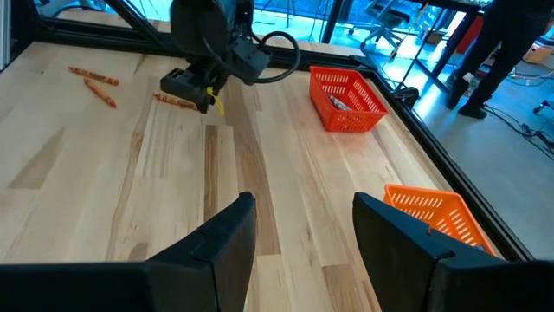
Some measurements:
Q: If this photo were rotated 180 degrees, which side would the red-orange crayon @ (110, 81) be on, right or left?
(A) right (B) left
A: A
Q: If you stood in front of the camera, facing it, which way, right or left, would you turn your head to look straight at the red-orange crayon?
(A) right (B) left
A: A
